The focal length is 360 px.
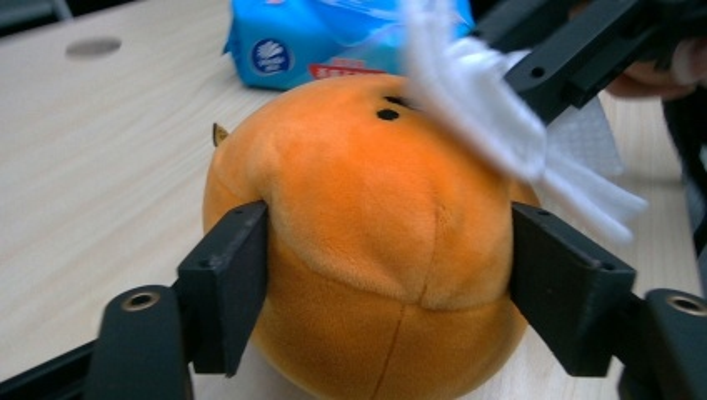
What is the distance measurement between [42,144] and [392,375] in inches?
11.57

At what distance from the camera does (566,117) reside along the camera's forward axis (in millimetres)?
102

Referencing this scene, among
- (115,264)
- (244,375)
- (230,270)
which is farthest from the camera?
(115,264)

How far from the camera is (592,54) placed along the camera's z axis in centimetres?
8.6

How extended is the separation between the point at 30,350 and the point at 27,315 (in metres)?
0.02

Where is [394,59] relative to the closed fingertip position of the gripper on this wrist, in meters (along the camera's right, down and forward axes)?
(0.021, -0.114, 0.159)

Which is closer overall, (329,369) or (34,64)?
(329,369)

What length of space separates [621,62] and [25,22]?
218.5 cm

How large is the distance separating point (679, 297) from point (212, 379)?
15.3 centimetres

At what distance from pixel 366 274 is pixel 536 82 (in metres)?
0.06

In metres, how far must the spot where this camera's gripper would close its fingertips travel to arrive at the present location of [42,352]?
0.16

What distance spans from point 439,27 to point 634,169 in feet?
0.82

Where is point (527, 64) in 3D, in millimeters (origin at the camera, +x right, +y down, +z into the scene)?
(41, -32, 85)

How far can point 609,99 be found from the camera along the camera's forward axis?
326 mm

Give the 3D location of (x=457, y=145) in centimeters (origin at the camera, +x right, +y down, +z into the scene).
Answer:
(2.3, -1.2, 8.0)

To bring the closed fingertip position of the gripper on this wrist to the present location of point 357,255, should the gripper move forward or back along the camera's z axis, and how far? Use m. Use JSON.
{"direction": "back", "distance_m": 0.039}

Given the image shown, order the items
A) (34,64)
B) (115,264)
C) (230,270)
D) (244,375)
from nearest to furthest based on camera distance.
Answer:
(230,270)
(244,375)
(115,264)
(34,64)

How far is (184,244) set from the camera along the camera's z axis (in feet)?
0.64

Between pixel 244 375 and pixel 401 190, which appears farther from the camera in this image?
pixel 244 375

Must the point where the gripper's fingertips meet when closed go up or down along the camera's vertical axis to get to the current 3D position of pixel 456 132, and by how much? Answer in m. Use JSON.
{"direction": "up", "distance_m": 0.022}

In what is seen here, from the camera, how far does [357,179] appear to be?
0.249 ft

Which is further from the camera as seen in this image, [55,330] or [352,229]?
[55,330]

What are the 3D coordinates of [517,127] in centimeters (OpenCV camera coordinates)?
(3.8, -1.7, 8.3)

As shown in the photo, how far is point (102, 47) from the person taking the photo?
0.36 meters

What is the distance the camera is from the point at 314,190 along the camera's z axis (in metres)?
0.08

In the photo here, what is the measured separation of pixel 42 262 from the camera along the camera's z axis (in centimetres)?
18.3

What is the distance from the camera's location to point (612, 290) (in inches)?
2.54
